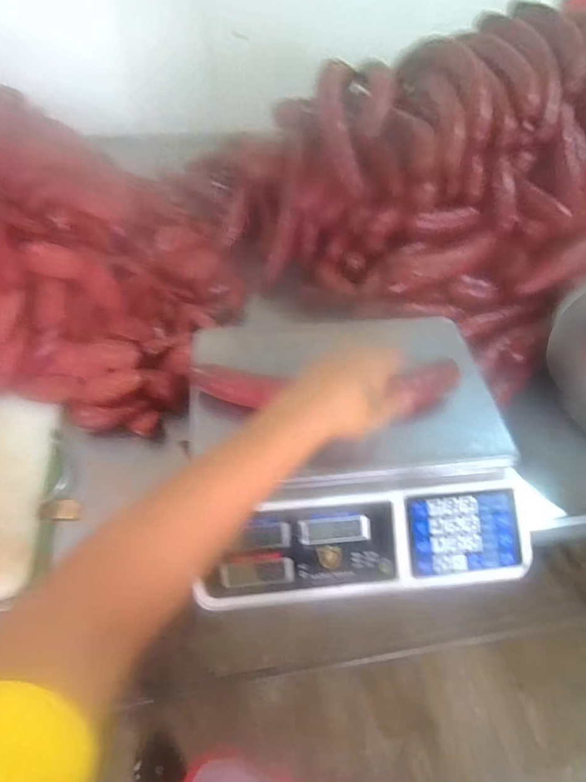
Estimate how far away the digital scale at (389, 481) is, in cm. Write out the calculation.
Endpoints: (188, 451), (518, 451)
True size ~ 34.0 cm
Apparent size = 518 - 188 = 330 px
Focal length ~ 470 px
Depth = focal length * true size / apparent size = 470 * 34.0 / 330 = 48.4 cm
